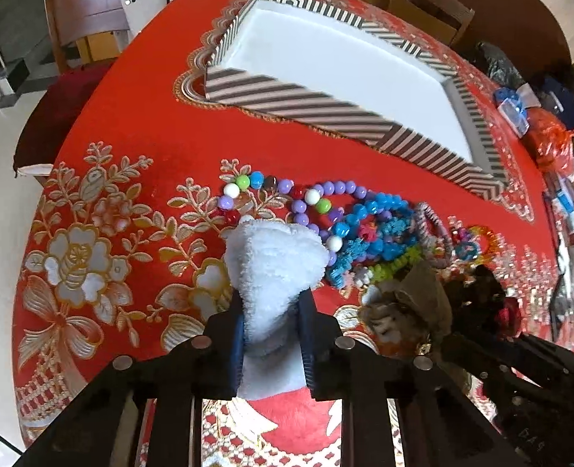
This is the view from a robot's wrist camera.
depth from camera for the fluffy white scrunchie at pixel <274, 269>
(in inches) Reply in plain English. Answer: From the lens, the fluffy white scrunchie at pixel <274, 269> is about 4.2 in away.
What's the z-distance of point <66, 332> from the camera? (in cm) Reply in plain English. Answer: Measured from the camera, point <66, 332> is 10.3 cm away.
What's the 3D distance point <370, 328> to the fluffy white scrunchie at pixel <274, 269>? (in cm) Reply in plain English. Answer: The estimated distance from the fluffy white scrunchie at pixel <274, 269> to point <370, 328> is 9.1 cm.
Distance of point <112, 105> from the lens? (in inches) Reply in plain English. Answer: Measured from the camera, point <112, 105> is 6.2 in away.
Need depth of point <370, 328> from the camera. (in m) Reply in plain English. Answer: The distance from the camera to point <370, 328> is 0.157 m.
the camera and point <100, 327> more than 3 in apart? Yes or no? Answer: Yes
